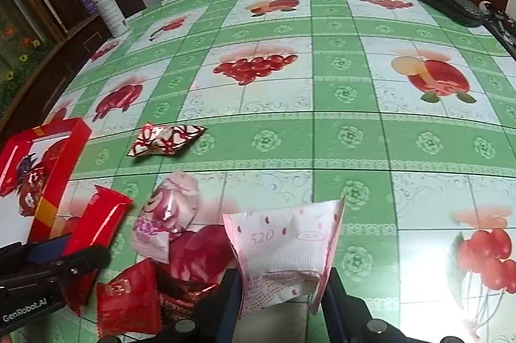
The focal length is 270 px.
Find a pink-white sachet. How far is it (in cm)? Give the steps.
Location: (284, 249)
Edge pixels: (283, 208), (294, 297)
Apparent size = sqrt((294 - 283)^2 + (297 - 208)^2) = 90 px
True size: about 4.0 cm
Depth = focal length * true size / apparent size = 270 * 4.0 / 90 = 12.0 cm
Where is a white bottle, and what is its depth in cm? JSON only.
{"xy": [110, 17], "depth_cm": 38.1}
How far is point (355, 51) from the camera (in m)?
0.248
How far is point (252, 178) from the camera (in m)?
0.199
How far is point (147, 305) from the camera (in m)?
0.149
